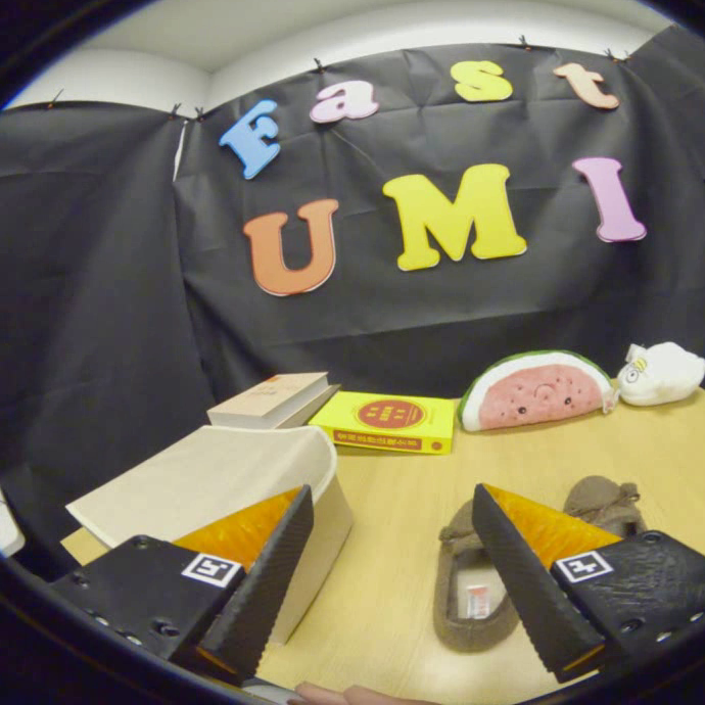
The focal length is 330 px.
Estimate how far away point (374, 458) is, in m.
0.54
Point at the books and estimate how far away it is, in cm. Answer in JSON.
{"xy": [341, 409], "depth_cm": 62.0}
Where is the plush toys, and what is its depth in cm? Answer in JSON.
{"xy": [576, 383], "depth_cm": 54.4}
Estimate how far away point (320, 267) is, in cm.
94.2
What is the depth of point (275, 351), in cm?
99.3
